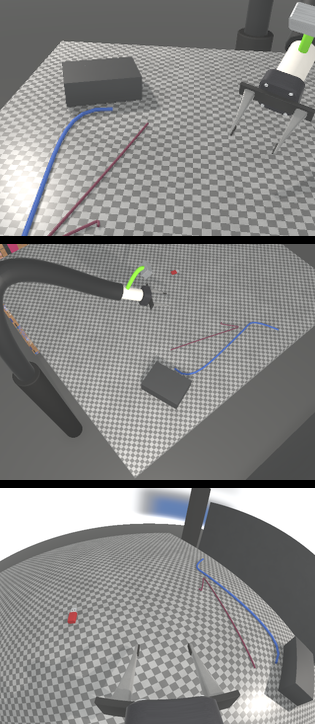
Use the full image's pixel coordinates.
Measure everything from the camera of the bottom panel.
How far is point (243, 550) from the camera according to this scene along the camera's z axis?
1.897 feet

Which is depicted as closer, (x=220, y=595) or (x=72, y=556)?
(x=220, y=595)

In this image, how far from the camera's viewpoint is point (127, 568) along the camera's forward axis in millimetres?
347

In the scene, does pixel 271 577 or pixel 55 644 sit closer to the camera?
pixel 55 644

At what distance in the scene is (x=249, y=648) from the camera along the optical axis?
0.681 feet

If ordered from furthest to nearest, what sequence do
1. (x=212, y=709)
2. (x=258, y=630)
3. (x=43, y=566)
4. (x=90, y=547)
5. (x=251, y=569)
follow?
(x=251, y=569) > (x=90, y=547) > (x=43, y=566) > (x=258, y=630) > (x=212, y=709)

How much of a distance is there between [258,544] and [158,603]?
0.651m

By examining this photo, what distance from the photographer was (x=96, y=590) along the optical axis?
0.886 feet

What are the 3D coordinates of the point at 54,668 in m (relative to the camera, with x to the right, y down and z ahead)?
(-0.158, 0.095, 0.140)

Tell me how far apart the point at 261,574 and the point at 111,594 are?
715 mm

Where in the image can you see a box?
[287,668]

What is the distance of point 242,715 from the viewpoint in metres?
0.119

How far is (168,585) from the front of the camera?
1.019ft

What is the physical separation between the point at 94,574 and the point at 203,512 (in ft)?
6.059

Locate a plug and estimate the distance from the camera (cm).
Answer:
[72, 616], 20.3 cm

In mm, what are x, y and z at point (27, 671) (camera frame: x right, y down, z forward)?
(-214, 108, 118)

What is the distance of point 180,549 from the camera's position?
49.7 cm

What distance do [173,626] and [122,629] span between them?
0.295 feet

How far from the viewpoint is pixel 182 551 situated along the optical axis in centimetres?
48.9
